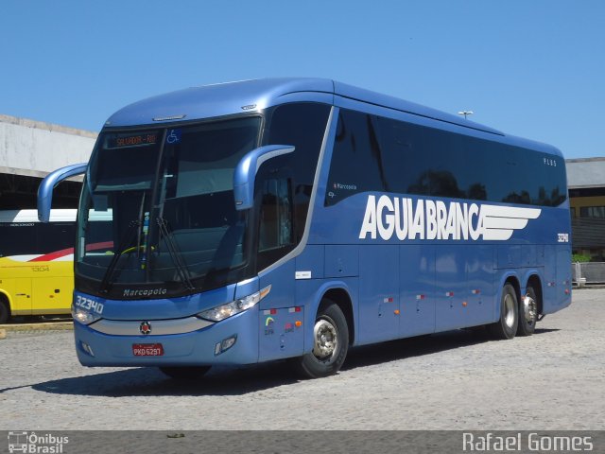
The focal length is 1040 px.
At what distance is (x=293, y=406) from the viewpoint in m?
11.0

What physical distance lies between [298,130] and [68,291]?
17.9 metres

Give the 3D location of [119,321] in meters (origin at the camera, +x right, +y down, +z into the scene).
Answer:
(-2.20, 1.13, 12.48)

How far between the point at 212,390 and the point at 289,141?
3.29 meters

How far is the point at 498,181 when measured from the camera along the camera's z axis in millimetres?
20094

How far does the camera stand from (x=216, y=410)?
10.9 meters

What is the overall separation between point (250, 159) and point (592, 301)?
90.2ft

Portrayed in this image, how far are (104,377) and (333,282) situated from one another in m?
3.70

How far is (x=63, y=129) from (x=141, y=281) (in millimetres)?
24018

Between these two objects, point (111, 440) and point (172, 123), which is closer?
point (111, 440)

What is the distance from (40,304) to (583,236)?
47753 mm

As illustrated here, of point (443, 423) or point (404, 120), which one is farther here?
point (404, 120)

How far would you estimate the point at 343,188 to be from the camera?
47.0 ft

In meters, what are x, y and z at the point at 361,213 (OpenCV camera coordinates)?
(0.84, -0.20, 14.79)

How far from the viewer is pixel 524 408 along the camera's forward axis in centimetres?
1038

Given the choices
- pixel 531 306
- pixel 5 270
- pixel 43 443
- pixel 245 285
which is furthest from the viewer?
pixel 5 270

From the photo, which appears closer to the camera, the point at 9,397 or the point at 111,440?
the point at 111,440

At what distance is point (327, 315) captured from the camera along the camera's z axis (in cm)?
1393

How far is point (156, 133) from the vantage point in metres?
13.0

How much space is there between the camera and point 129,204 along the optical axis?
1273cm

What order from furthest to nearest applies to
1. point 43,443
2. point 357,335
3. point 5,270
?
1. point 5,270
2. point 357,335
3. point 43,443

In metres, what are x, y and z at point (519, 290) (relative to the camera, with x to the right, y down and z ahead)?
(4.33, 1.27, 20.70)

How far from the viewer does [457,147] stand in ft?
60.3
